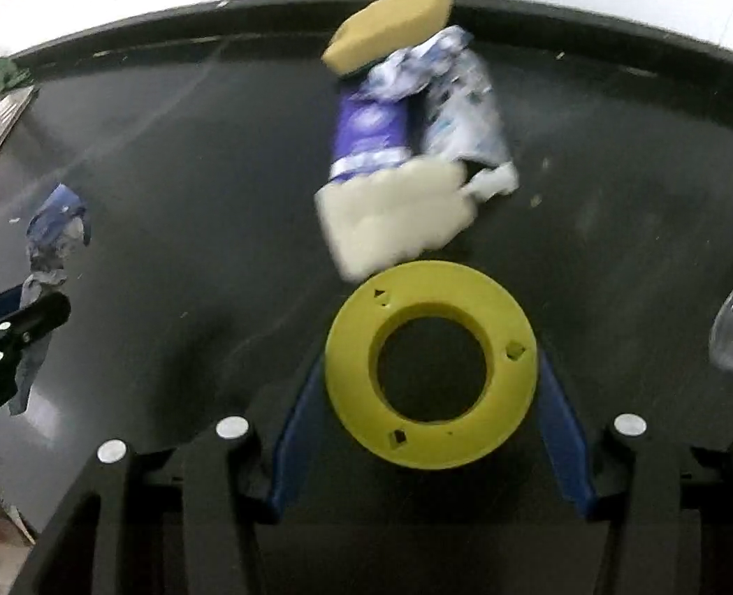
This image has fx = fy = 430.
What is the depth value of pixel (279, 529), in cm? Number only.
21.9
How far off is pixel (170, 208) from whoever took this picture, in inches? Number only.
12.3
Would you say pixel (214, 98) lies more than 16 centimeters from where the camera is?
yes
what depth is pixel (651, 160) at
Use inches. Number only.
9.6
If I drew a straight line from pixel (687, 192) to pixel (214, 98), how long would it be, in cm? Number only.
40.0
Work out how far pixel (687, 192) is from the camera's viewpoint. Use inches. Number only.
9.1
